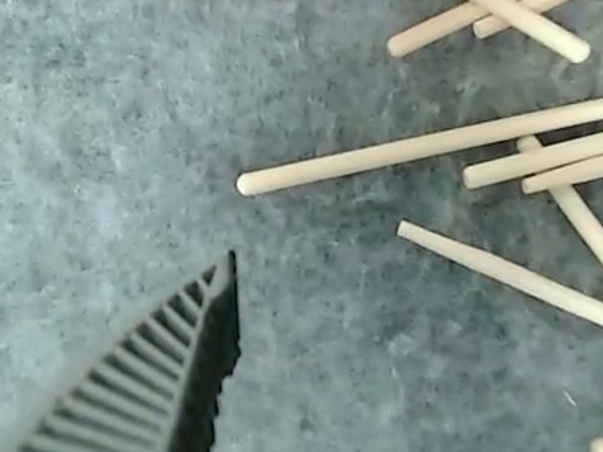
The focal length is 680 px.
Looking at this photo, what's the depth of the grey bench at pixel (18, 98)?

~16.6cm

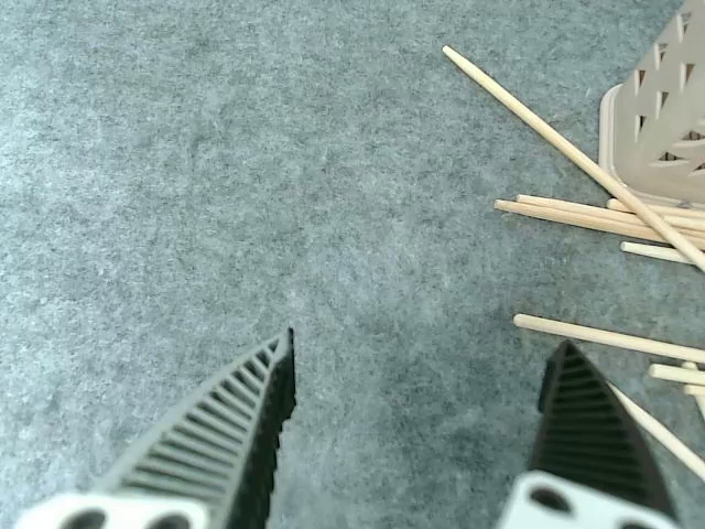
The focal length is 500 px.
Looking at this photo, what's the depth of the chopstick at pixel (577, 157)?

~20.5cm

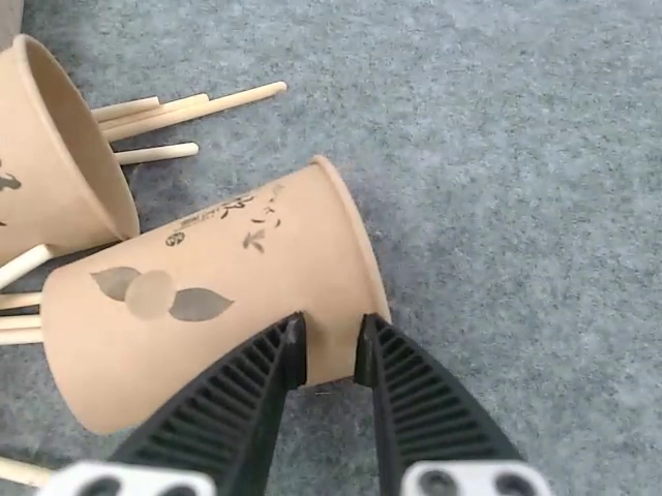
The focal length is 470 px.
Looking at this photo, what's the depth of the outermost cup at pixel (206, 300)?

~14.0cm

